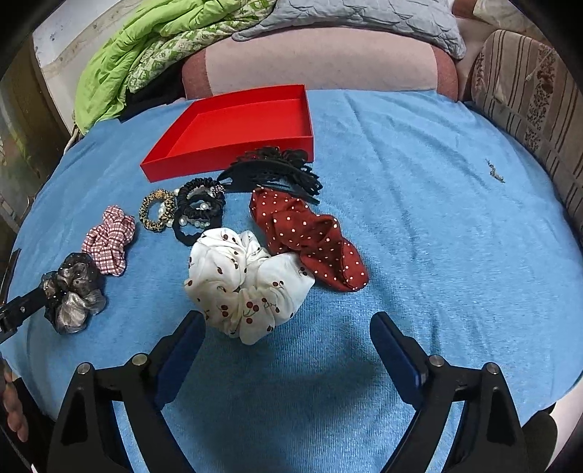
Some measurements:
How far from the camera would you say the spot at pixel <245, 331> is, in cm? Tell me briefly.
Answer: The range from the camera to the spot at pixel <245, 331> is 11.7 cm.
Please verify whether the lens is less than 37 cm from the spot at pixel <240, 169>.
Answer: Yes
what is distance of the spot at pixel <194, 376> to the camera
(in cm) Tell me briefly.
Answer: Relative to the camera, the spot at pixel <194, 376> sits at a depth of 13.1 cm.
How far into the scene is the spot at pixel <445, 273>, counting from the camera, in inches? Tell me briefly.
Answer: Measured from the camera, the spot at pixel <445, 273> is 6.1 in away.
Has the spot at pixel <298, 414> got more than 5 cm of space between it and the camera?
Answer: Yes
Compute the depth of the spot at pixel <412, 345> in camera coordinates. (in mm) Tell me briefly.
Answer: In camera coordinates, the spot at pixel <412, 345> has a depth of 75 mm.
